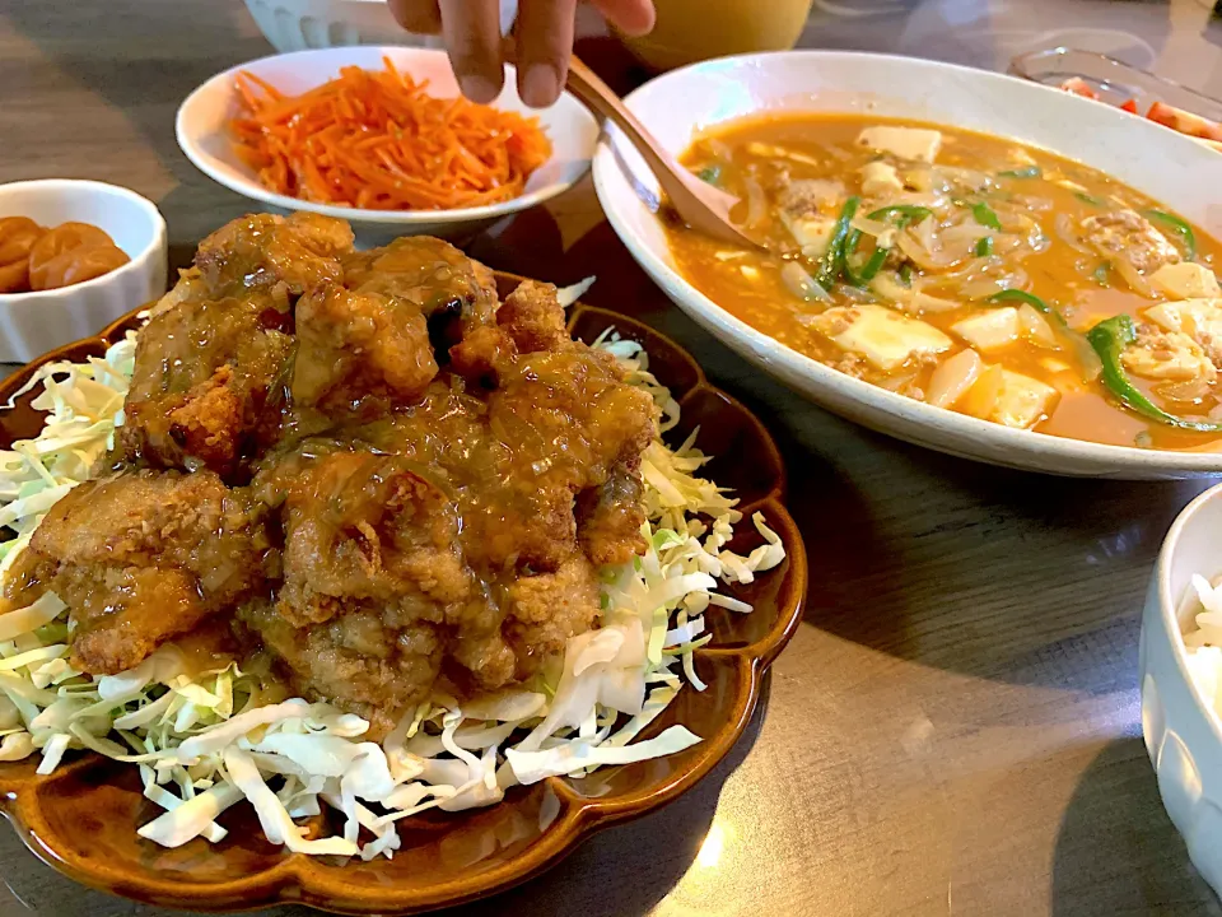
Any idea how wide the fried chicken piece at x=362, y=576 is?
approx. 5.5cm
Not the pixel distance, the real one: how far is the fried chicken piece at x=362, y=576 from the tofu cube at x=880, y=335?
approx. 21.9cm
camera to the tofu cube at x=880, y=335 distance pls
approx. 43.2cm
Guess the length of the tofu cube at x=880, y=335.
approx. 4.8cm
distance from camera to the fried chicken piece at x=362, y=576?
approx. 29.1cm
